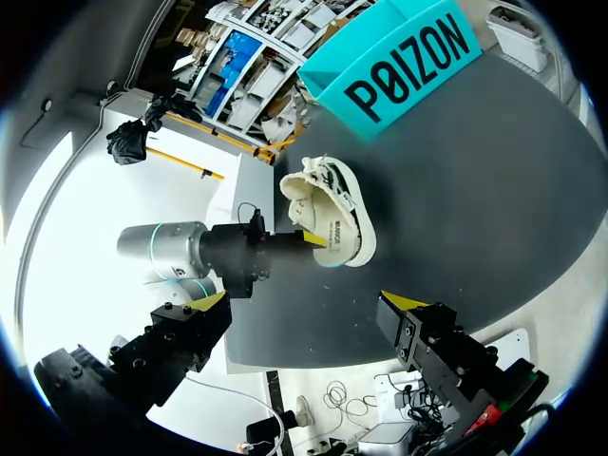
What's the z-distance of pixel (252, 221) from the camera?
0.278 m

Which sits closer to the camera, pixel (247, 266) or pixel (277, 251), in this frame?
pixel (247, 266)

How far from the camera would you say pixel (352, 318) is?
0.308 m

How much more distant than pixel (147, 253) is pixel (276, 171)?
0.462 m

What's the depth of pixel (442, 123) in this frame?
0.260 m

